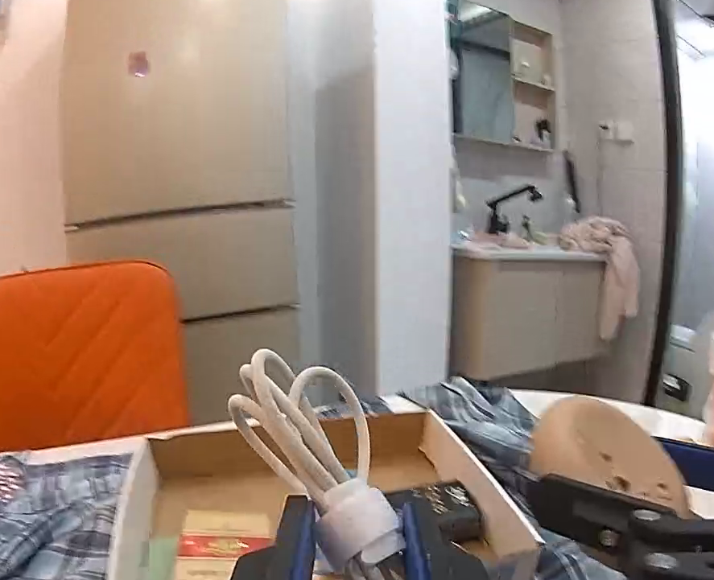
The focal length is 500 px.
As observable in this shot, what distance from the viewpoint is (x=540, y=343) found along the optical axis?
5.335ft

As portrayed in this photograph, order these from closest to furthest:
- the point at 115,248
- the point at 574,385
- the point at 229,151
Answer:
the point at 115,248 < the point at 229,151 < the point at 574,385

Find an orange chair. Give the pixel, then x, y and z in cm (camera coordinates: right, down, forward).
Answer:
(72,352), at (-33.2, 6.1, 50.8)

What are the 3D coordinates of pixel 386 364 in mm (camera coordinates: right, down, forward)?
(84, 208, 1382)

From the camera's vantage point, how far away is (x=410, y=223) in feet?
4.430

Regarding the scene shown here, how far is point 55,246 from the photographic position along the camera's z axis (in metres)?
1.329

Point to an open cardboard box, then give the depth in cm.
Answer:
(163,483), 34.7 cm

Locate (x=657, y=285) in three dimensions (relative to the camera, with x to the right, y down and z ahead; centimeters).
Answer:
(121.4, -6.8, 175.3)

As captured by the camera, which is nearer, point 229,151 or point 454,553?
point 454,553

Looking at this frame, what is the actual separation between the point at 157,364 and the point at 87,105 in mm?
727

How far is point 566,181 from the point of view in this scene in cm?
213.6

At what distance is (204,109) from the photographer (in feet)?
3.324

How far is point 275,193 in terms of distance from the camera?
111.1cm

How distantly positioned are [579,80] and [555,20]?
337mm

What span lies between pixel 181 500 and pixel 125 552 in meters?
0.097

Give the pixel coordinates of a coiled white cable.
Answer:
(345, 490)

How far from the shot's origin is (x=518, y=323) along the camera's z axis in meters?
1.564

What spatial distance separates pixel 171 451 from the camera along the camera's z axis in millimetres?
352

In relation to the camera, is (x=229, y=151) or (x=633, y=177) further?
(x=633, y=177)

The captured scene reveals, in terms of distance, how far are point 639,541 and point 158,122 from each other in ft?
3.603

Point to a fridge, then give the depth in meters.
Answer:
[187,111], 0.998 meters
